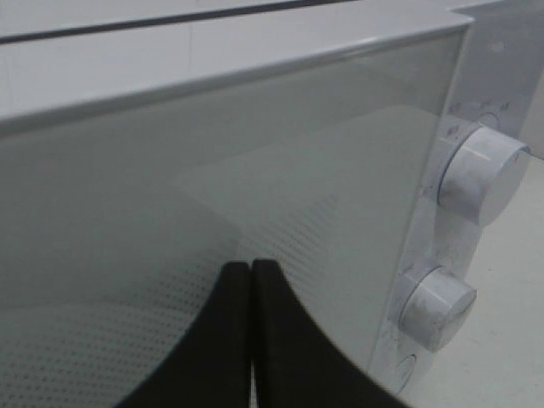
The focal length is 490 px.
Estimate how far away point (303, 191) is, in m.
0.135
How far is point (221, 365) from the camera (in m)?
0.076
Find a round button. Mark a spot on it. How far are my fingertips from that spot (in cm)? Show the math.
Where the fingertips would meet: pixel (243, 293), depth ≈ 12.1 cm
Round button: pixel (485, 170), depth ≈ 21.9 cm
Forward = object depth - fingertip depth = 21.9 - 12.1 = 9.8 cm
Right of the fingertips ≈ 10.6 cm
Down from the fingertips ≈ -2.9 cm
Straight-line distance = √(forward² + right² + down²) = √(9.8² + 10.6² + (-2.9)²) = 14.7 cm
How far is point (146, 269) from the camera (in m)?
0.108
